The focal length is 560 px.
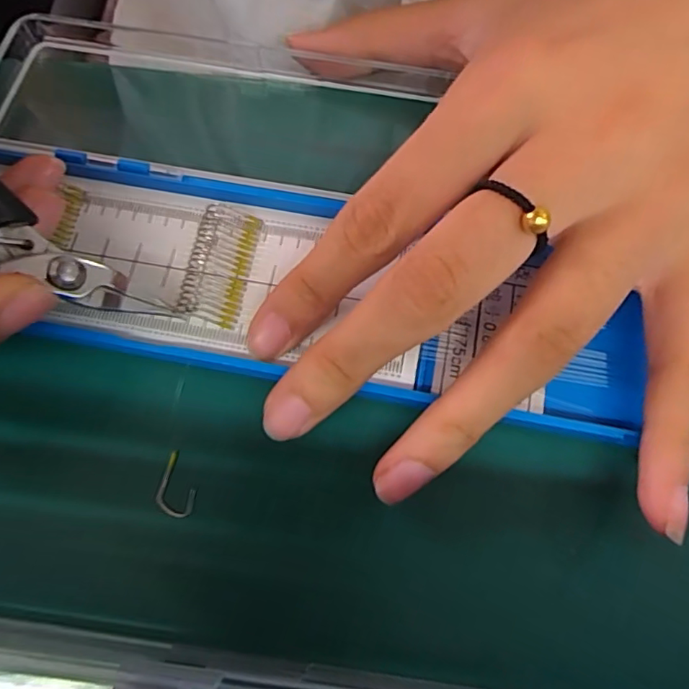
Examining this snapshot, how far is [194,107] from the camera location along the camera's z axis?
0.859ft

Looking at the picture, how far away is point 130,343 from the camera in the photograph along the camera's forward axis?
5.59 inches

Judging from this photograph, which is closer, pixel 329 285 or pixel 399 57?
pixel 329 285

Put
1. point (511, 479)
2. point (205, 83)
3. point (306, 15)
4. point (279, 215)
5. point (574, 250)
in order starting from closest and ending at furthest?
point (574, 250) < point (511, 479) < point (279, 215) < point (306, 15) < point (205, 83)

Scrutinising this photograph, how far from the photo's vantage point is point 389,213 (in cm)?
13.4

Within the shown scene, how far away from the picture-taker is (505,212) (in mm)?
118

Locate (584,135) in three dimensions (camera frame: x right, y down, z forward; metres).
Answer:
(0.051, -0.045, 0.119)

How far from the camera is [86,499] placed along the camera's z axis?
5.55 inches

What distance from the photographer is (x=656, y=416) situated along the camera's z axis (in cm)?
13.0

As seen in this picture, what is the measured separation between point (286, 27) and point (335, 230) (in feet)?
0.32

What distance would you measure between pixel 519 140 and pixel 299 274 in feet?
0.20

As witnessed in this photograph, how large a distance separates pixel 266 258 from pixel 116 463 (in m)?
0.07

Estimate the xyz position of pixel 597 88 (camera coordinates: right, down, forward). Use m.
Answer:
(0.054, -0.054, 0.118)

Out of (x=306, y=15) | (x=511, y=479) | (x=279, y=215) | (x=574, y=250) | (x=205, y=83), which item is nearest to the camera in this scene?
(x=574, y=250)

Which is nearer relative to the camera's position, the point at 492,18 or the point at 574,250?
the point at 574,250

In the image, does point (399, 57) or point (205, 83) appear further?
point (205, 83)

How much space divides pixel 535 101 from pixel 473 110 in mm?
13

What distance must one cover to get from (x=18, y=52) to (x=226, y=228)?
0.10 metres

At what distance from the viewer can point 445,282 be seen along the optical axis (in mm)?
119

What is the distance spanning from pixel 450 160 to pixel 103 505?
0.12 metres

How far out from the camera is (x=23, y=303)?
0.12 metres

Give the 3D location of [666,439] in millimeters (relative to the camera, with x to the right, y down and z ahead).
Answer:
(73, 22, 127)

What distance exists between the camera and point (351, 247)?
0.14 metres
